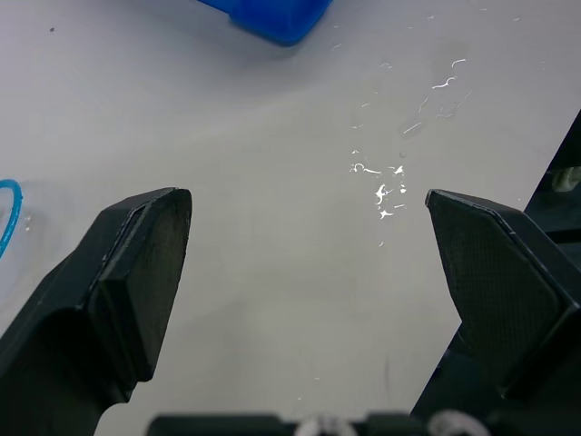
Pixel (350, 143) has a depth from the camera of 19 cm.
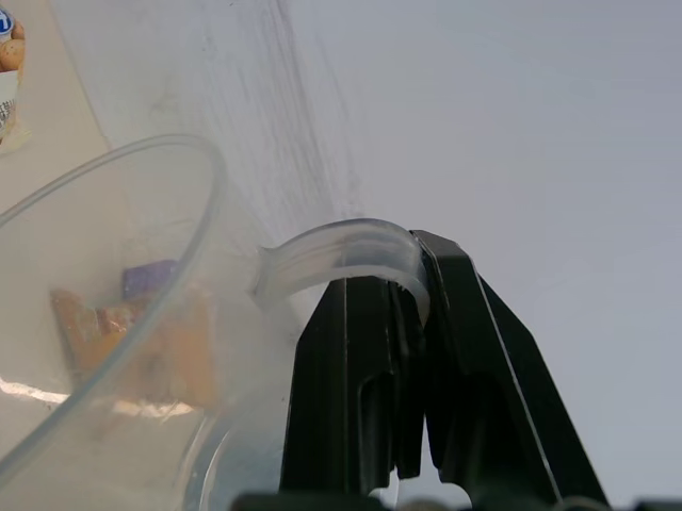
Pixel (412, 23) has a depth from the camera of 45 cm.
